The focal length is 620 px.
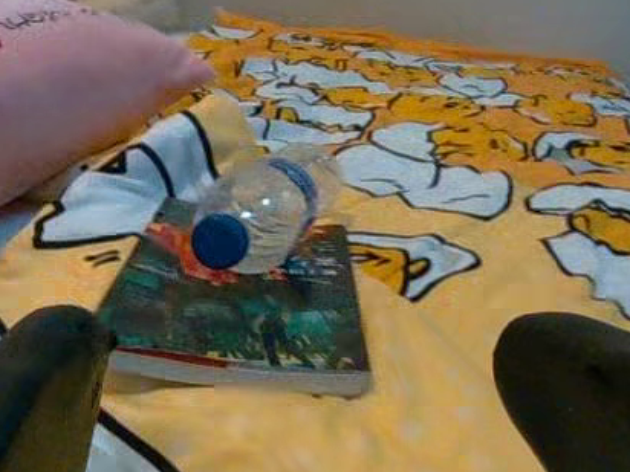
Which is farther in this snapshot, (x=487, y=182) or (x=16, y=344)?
(x=487, y=182)

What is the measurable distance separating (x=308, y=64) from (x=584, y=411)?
3.371ft

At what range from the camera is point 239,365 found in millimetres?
299

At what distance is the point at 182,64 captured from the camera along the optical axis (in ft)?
1.717

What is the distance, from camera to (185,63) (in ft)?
1.726

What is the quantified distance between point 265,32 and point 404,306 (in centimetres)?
102.7

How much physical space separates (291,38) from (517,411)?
48.64 inches

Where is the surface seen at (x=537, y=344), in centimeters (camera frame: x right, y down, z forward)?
(3.3, 1.6, 9.6)

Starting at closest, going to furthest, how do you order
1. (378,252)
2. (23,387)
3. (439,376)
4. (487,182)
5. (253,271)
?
(23,387) → (439,376) → (253,271) → (378,252) → (487,182)

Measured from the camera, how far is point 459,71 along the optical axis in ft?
3.759

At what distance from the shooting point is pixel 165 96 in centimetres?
52.1

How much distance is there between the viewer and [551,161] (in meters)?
0.732

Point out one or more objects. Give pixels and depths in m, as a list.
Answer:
- bottle (260, 210): 0.353 m
- book (239, 318): 0.337 m

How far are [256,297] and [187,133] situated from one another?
174mm

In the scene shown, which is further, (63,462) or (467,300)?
(467,300)

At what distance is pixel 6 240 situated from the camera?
1.411 feet

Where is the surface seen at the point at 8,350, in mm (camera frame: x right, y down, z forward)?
(-40, 15, 77)

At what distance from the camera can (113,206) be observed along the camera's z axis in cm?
43.6
